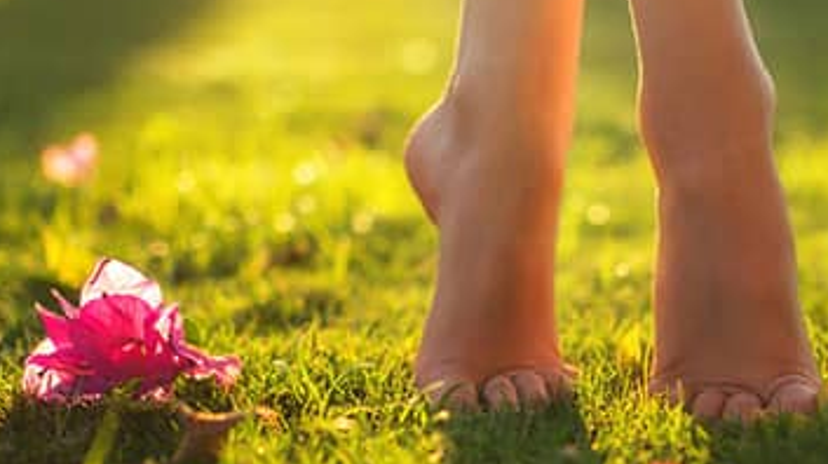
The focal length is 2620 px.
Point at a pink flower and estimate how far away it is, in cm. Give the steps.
Location: (116, 343)
Edges: (38, 345), (238, 359)
Size in the image = √((238 − 38)² + (359 − 345)²) = 200 px
True size ≈ 10.5 cm
Distance = focal length × true size / size in the image = 2620 × 10.5 / 200 = 137.6 cm
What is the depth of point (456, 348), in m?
1.43
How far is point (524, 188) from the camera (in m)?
1.45
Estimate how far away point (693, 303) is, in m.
1.40
